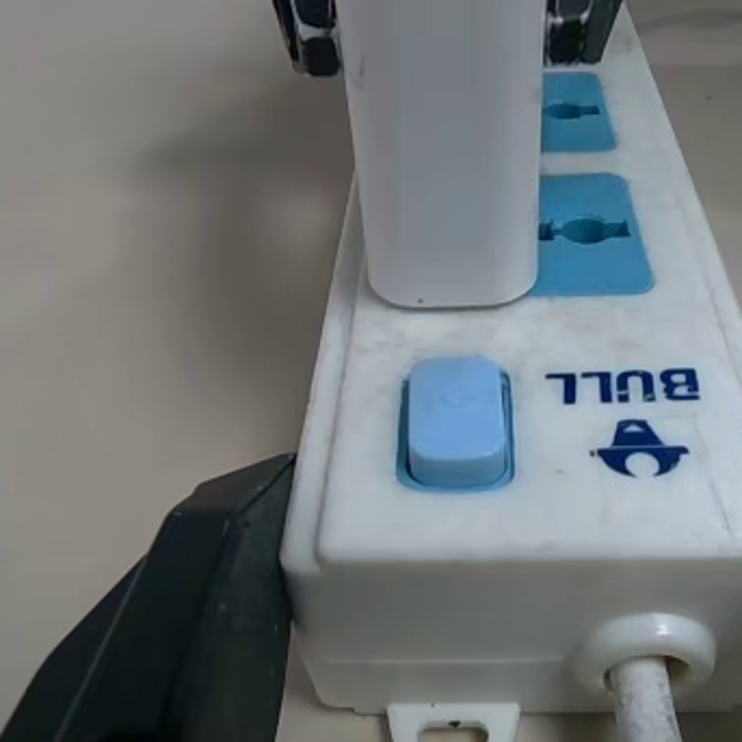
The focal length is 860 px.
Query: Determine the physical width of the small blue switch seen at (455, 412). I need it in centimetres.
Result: About 1.1 centimetres
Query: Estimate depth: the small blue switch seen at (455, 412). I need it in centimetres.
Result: About 9.3 centimetres
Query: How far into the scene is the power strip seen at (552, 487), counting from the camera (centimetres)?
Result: About 9.1 centimetres
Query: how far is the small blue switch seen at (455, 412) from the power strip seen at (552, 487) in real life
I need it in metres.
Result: About 0.013 metres
